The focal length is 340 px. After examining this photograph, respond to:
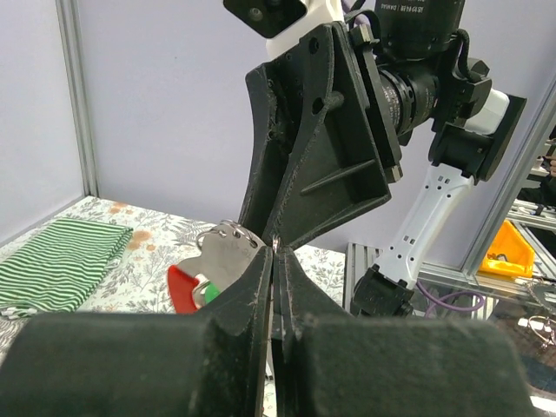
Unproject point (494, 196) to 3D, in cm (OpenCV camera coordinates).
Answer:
(47.7, -3.6, 74.4)

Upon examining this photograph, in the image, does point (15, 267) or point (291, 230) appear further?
point (15, 267)

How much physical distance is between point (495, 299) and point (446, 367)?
0.891 m

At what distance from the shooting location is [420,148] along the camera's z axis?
2.458ft

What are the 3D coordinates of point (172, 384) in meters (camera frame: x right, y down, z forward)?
(-0.009, 0.015, 0.029)

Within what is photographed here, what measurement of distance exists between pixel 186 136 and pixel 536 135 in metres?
0.761

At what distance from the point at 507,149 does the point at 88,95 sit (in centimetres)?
98.0

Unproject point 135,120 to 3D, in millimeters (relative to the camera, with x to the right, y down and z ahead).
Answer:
(-363, -233, 844)

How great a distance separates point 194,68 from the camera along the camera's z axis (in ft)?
2.489

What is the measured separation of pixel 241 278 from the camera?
0.103 metres

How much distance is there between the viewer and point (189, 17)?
0.712m

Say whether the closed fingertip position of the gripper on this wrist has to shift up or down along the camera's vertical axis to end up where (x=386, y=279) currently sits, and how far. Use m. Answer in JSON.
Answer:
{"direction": "down", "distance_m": 0.083}

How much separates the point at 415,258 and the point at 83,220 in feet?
2.349

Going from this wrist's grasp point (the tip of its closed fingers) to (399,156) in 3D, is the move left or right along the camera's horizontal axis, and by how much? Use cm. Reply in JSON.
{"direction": "right", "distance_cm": 7.3}

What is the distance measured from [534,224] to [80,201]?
1.438 meters

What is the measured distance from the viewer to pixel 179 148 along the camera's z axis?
0.854m

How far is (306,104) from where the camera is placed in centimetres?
17.7

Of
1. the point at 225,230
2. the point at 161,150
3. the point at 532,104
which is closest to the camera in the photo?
the point at 225,230

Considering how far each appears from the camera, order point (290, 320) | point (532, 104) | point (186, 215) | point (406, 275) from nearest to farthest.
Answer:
point (290, 320)
point (406, 275)
point (532, 104)
point (186, 215)

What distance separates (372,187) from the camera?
18.9 cm

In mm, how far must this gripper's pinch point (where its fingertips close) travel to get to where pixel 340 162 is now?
71

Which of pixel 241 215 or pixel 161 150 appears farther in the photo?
pixel 161 150

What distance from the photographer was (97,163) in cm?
92.5

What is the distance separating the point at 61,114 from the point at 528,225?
1.468m

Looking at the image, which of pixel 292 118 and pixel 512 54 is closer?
pixel 292 118

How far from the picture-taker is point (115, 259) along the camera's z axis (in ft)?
2.270

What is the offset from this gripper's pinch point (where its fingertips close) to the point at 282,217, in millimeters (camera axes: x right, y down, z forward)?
(5, -16, 12)
